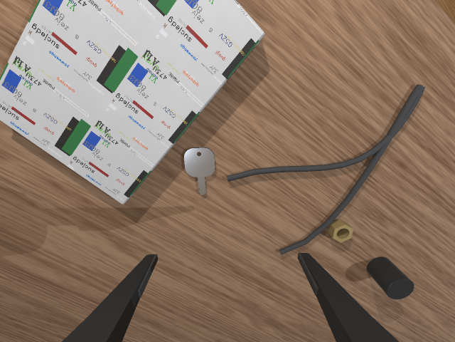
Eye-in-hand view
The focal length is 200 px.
Which way, and how far, should the hand shift sideways to be centered on the cylinder? Use centimeters. Roughly is fine. 17 cm to the right
Which way, and how far, should the hand shift sideways to be centered on the book? Use centimeters. Roughly is fine. 8 cm to the left
Which way, and how far, should the hand shift sideways to be centered on the nut? Use centimeters. Roughly is fine. 12 cm to the right
Which way, and how far, should the hand shift sideways to be centered on the spot at <237, 214>? Use centimeters. Roughly is fine. 1 cm to the right
Which way, and how far, should the hand shift sideways to be centered on the spot at <345, 28>? Use centimeters. Roughly is fine. 9 cm to the right
